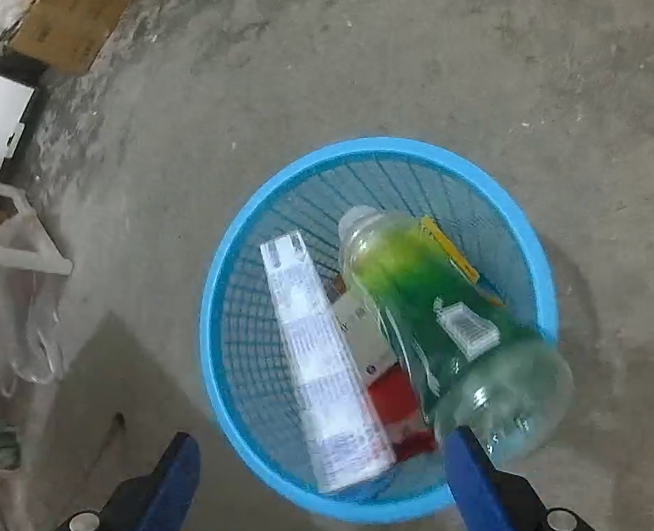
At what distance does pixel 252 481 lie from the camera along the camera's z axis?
51.9cm

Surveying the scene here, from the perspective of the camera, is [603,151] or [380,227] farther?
[603,151]

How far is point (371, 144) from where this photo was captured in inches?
10.57

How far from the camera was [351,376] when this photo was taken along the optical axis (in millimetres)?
242

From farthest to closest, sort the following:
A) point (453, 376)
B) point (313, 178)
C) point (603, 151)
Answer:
point (603, 151) > point (313, 178) > point (453, 376)

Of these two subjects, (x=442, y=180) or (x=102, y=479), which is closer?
(x=442, y=180)

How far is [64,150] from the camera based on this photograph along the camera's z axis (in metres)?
1.00

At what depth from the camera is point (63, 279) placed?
86.6 cm

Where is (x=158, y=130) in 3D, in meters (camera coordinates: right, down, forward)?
(-0.327, -0.276, 0.766)

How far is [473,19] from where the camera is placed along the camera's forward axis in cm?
49.1

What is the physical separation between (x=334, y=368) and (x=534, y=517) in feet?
0.59

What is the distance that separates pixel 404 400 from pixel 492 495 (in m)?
0.22

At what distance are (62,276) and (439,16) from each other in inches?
36.48

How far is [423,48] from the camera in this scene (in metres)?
0.52

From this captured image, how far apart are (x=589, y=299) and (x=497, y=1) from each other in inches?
16.48

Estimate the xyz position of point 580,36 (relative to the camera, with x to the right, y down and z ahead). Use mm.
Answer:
(316, -306, 415)

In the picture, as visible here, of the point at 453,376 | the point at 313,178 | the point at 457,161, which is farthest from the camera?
the point at 313,178

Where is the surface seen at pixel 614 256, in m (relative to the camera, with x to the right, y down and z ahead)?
(0.292, -0.021, 0.363)

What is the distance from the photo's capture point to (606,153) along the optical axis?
0.38 meters

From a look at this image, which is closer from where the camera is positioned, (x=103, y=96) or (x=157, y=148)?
(x=157, y=148)

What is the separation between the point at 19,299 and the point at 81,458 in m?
0.46

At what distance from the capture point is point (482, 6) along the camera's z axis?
1.599ft

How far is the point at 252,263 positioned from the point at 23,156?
4.552 feet
